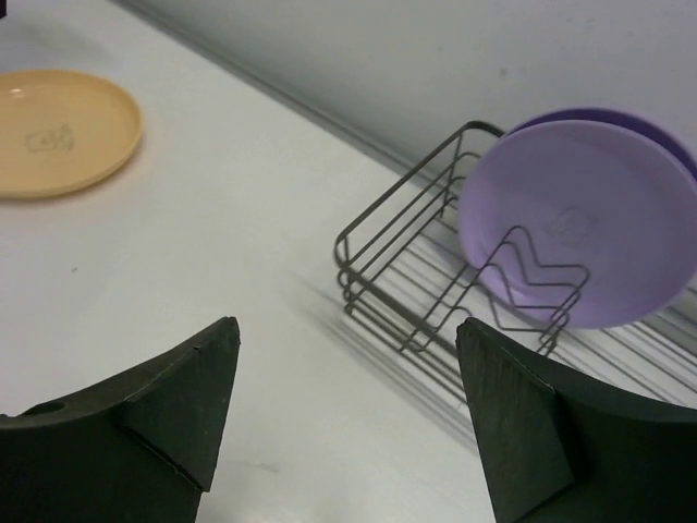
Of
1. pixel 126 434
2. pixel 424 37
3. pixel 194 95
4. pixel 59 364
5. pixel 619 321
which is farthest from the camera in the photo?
pixel 194 95

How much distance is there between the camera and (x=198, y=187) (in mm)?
467

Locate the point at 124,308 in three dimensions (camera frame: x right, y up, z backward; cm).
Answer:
(-20.2, -3.7, -37.2)

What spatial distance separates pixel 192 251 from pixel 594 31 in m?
0.437

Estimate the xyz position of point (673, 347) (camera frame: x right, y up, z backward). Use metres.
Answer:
(0.343, -0.087, -0.458)

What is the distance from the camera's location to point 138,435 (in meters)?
0.080

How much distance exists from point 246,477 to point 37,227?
1.009ft

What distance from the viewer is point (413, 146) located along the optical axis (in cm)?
58.1

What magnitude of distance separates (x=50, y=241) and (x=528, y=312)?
46.3 centimetres

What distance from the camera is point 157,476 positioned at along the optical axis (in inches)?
3.42

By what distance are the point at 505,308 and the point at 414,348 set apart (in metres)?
0.116

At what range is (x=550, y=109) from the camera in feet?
1.511

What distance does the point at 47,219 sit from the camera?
409mm

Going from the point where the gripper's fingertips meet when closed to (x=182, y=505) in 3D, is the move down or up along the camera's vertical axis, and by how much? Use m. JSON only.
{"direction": "down", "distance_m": 0.035}

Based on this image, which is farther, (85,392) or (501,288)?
(501,288)

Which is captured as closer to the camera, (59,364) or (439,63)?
(59,364)

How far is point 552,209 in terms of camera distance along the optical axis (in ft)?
1.265

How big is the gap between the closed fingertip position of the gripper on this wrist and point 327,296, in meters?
0.268

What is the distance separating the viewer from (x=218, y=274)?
40.9cm

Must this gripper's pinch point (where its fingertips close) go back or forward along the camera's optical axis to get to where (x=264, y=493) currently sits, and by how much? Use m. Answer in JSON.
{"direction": "forward", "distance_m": 0.160}

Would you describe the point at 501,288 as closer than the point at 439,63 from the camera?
Yes

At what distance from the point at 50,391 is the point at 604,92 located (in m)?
0.560

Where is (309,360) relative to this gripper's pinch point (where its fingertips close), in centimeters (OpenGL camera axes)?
(-3.8, -6.0, -22.6)

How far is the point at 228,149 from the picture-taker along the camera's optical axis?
510mm

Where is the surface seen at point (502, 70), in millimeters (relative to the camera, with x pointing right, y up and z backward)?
(160, 215, -464)

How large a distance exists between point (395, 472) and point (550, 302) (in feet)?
0.699

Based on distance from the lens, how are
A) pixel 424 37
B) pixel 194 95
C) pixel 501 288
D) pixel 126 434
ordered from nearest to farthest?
pixel 126 434, pixel 501 288, pixel 424 37, pixel 194 95
